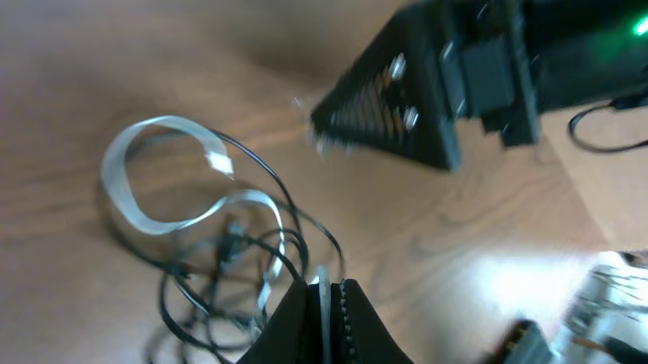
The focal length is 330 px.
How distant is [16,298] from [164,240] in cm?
10.7

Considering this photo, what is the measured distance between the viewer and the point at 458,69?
128 mm

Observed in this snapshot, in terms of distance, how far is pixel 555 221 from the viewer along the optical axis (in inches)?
24.65

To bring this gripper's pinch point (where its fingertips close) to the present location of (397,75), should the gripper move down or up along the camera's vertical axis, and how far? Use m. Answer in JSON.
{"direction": "up", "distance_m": 0.079}

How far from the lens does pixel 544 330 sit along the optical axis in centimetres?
52.3

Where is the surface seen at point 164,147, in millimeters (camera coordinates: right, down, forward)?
(-162, -35, 327)

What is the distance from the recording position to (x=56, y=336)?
25.0 cm

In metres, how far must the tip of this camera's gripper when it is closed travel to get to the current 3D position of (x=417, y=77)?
0.091

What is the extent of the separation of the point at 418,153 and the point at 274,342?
0.102 meters

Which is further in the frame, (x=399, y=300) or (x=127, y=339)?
(x=399, y=300)

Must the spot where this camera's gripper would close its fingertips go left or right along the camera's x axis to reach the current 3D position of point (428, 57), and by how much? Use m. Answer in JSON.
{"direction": "right", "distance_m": 0.040}

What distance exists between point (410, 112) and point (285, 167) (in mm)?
260

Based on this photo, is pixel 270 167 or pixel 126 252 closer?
pixel 126 252

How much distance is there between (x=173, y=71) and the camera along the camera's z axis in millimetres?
353

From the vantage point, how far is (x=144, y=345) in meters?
0.275

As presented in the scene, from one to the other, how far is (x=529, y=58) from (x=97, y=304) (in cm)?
34.1

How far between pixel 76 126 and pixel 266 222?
19.7cm

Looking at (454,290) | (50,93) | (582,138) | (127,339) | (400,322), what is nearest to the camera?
(127,339)

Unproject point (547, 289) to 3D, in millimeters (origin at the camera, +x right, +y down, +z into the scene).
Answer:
(377, 183, 556)

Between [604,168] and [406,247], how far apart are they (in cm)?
51.1

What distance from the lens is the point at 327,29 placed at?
1.580 feet

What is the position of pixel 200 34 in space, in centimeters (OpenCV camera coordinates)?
(-14.6, -17.2, 38.1)

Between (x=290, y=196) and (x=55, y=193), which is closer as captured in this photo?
(x=55, y=193)

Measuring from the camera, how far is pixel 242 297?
1.059ft

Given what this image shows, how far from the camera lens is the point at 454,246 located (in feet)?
1.575

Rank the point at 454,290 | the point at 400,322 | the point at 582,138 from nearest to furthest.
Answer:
the point at 400,322 < the point at 454,290 < the point at 582,138

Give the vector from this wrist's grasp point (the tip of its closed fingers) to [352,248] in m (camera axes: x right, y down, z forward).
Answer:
(0.033, 0.046, 0.303)
